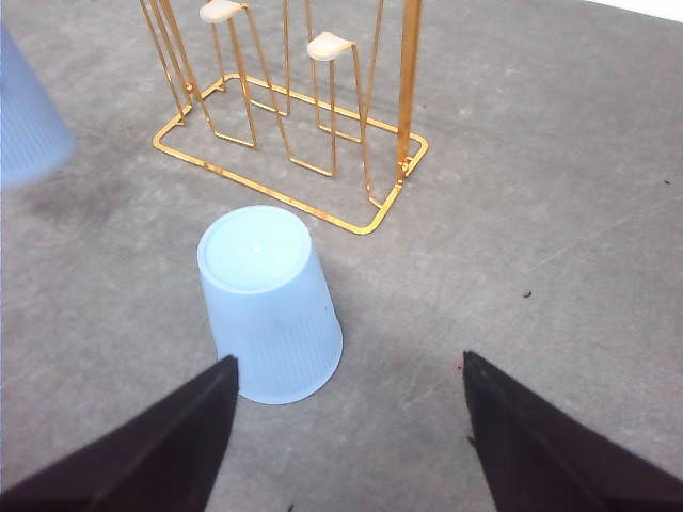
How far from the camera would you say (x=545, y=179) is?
0.417 metres

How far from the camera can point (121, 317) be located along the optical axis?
1.114 ft

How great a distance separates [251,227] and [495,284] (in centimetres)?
19.4

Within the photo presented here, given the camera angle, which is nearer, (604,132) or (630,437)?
(630,437)

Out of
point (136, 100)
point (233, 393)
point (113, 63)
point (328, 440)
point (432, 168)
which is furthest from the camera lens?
point (113, 63)

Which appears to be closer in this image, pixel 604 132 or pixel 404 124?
pixel 404 124

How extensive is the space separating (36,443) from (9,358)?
0.219 ft

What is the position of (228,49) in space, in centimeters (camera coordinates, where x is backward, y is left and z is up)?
(-54.2, 13.6, 22.9)

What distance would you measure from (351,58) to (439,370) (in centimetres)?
36.6

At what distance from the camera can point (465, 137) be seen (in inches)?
17.78

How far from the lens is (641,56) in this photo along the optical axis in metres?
0.529

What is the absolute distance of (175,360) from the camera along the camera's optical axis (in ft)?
1.049

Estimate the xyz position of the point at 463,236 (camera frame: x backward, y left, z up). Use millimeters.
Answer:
(-381, -89, 15)

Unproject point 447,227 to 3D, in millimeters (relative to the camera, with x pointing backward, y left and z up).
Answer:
(-386, -78, 22)

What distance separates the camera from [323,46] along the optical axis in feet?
0.941

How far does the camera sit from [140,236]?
38.2 centimetres

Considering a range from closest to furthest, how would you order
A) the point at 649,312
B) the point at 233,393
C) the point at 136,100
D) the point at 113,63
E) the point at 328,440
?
the point at 233,393
the point at 328,440
the point at 649,312
the point at 136,100
the point at 113,63

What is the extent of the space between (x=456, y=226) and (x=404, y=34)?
0.494 feet

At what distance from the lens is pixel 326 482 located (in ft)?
0.901

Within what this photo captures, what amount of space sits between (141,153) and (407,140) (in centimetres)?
24.3

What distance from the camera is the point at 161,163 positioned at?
43.2cm

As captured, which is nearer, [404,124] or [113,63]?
[404,124]

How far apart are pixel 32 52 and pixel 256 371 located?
1.635 ft
